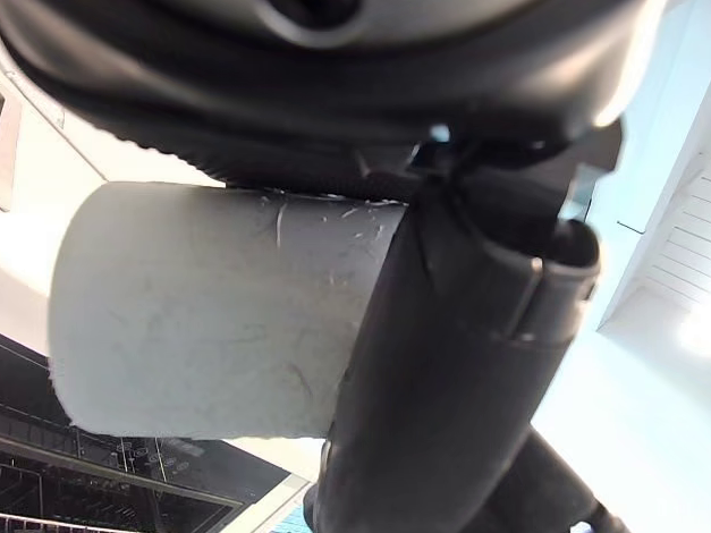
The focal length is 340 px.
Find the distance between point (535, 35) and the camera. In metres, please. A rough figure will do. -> That's 0.04 m.
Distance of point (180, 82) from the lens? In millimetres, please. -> Looks like 43 mm.
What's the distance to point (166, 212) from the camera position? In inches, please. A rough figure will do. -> It's 3 in away.
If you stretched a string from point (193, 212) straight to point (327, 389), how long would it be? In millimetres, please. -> approx 47 mm
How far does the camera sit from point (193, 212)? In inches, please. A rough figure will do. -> 3 in, roughly.
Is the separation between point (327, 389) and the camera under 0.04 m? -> no
